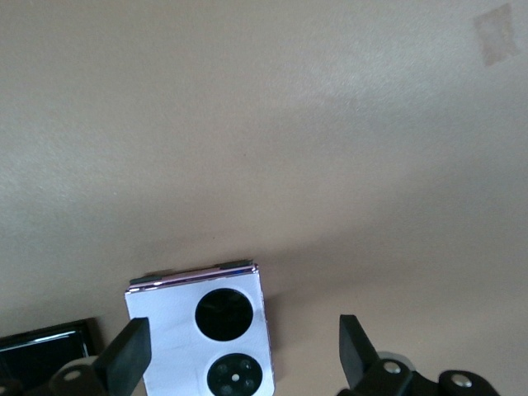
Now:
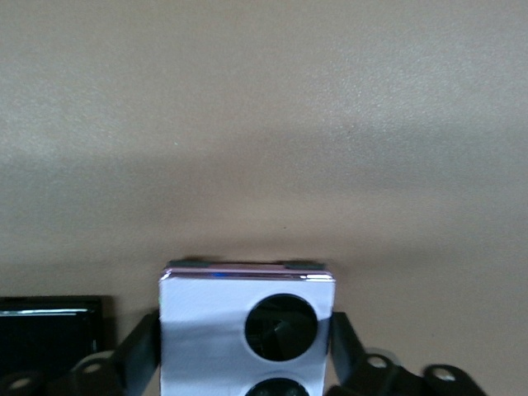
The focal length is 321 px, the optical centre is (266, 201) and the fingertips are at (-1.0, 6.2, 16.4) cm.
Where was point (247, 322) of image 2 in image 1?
[196, 315]
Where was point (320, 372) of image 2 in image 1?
[264, 344]
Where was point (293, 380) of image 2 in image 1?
[243, 354]
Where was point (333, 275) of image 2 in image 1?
[259, 267]
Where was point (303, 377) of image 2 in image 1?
[250, 350]
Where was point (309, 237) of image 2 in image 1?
[236, 241]
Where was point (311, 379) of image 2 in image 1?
[257, 350]
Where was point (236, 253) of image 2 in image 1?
[182, 264]
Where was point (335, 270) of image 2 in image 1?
[263, 263]
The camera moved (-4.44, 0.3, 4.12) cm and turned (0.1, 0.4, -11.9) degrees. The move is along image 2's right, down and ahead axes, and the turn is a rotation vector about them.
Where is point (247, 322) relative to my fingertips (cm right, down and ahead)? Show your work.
Same point in image 1: (196, 315)
Lens distortion: small
Without the rotation = (196, 315) rotated by (-0.1, -0.4, 11.9) degrees = (171, 299)
Disparity in x = 171 - 247 = -76 px
Pixels from centre = 171 - 266 = -95 px
Depth = (focal length · move right - pixels from centre · move ahead) / disparity = (321 · (-4.44) - (-95) · 4.12) / (-76) = (-1425.24 - (-391.4)) / (-76) = -1033.84 / (-76) = 13.6 cm
Right of the camera = (x - centre x) · depth / focal length = (247 - 266) · 13.6 / 321 = -0.8 cm
Down from the camera = (y - centre y) · depth / focal length = (322 - 201) · 13.6 / 321 = 5.1 cm
From the fingertips = (right, down, depth) - fingertips = (-0.8, 5.1, 13.6) - (-1.0, 6.2, 16.4) = (0.2, -1.1, -2.8) cm
Is that point where the fingertips would close? maybe
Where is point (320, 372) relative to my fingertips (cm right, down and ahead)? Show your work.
Same point in image 1: (264, 344)
Lens distortion: small
Without the rotation = (264, 344) rotated by (-0.1, -0.4, 11.9) degrees = (232, 341)
Disparity in x = 232 - 320 = -88 px
Pixels from centre = 232 - 266 = -34 px
Depth = (focal length · move right - pixels from centre · move ahead) / disparity = (321 · (-4.44) - (-34) · 4.12) / (-88) = (-1425.24 - (-140.08)) / (-88) = -1285.16 / (-88) = 14.6 cm
Right of the camera = (x - centre x) · depth / focal length = (320 - 266) · 14.6 / 321 = 2.5 cm
Down from the camera = (y - centre y) · depth / focal length = (372 - 201) · 14.6 / 321 = 7.8 cm
From the fingertips = (right, down, depth) - fingertips = (2.5, 7.8, 14.6) - (-1.0, 6.2, 16.4) = (3.5, 1.6, -1.8) cm
Is that point where the fingertips would close? maybe
